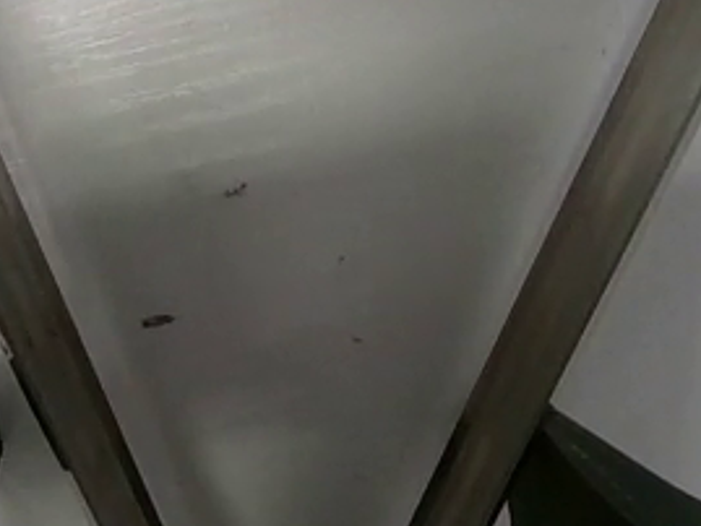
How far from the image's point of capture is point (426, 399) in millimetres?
148

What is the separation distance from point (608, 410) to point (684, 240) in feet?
0.090

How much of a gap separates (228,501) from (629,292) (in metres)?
0.066

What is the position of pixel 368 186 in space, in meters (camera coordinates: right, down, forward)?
(0.002, -0.010, 0.135)

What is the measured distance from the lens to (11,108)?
0.128 m

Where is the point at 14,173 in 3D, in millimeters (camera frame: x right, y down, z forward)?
(-44, -12, 131)

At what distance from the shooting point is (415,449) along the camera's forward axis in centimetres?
15.1

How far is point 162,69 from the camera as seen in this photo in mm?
127

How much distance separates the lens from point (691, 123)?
0.132 m

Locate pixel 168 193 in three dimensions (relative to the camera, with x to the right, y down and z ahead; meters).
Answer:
(-0.024, -0.009, 0.134)

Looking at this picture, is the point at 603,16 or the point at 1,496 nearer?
the point at 603,16

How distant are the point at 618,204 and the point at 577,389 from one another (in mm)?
28

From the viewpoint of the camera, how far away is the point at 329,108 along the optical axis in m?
0.131

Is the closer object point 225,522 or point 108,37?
point 108,37

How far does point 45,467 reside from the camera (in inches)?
5.86

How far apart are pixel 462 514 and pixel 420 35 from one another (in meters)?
0.071

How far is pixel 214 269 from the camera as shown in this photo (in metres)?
0.138

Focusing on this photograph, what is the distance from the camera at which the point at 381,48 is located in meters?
0.128

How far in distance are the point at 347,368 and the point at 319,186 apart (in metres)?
0.028

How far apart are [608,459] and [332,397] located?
1.69 inches
